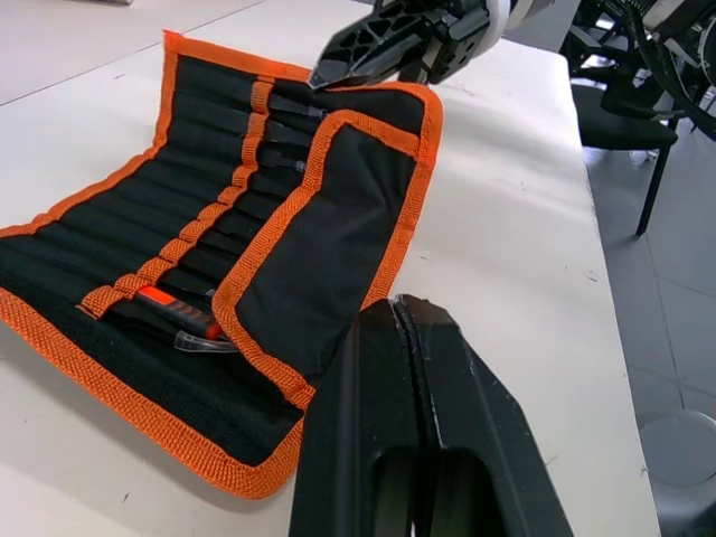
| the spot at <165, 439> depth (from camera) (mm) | 146 |
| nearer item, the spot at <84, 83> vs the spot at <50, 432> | spot at <50, 432> |
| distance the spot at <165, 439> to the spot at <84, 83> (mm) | 321 |
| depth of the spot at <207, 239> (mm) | 206 |
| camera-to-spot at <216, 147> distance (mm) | 246 |
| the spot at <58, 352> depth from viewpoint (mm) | 159 |
